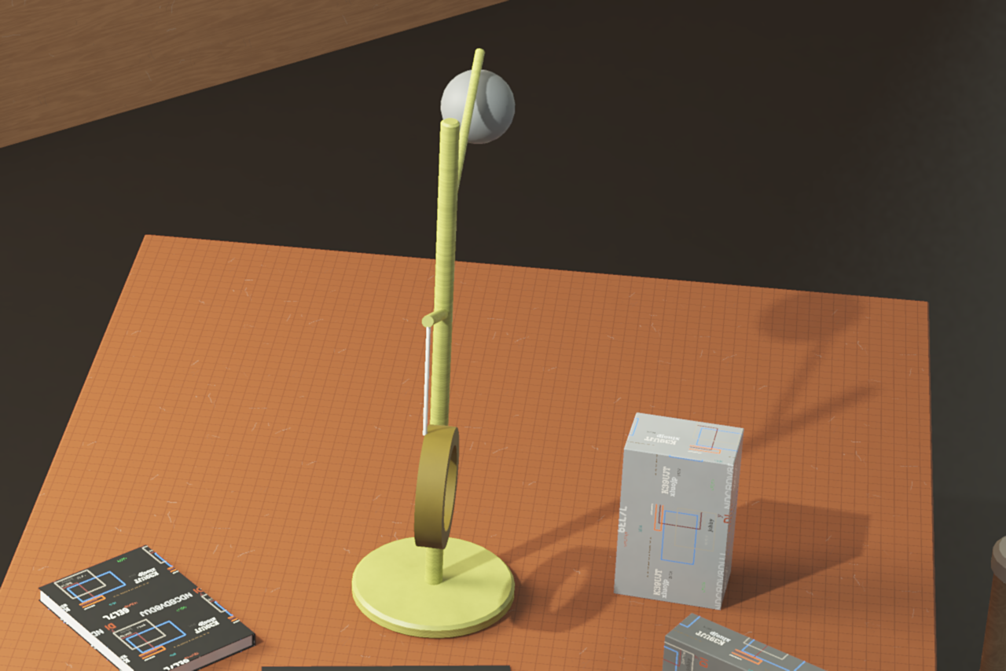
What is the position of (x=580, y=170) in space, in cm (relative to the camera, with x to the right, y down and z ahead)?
(12.4, -26.5, 523.5)

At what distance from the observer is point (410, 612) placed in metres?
2.966

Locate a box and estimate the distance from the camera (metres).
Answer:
(677,511), 2.968 metres

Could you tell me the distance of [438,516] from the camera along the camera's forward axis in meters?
2.805

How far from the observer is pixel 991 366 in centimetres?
475.8

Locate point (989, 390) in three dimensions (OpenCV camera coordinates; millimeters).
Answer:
(700, 79, 4701)

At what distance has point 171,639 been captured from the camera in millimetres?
2914

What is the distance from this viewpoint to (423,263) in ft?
11.646

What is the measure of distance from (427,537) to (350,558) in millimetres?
253

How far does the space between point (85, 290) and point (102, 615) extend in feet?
6.374

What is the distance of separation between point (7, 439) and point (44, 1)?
94.6 centimetres

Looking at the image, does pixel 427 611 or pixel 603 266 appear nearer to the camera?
pixel 427 611

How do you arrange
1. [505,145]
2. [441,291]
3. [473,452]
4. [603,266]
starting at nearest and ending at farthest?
1. [441,291]
2. [473,452]
3. [603,266]
4. [505,145]

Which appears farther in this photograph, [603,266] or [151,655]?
[603,266]

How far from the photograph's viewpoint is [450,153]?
277.7 centimetres

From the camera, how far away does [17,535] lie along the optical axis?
4.282 metres

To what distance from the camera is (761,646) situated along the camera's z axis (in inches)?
114.14

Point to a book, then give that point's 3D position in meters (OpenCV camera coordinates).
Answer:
(145, 614), at (-0.322, 0.252, 2.945)

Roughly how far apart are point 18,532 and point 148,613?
1.379 m
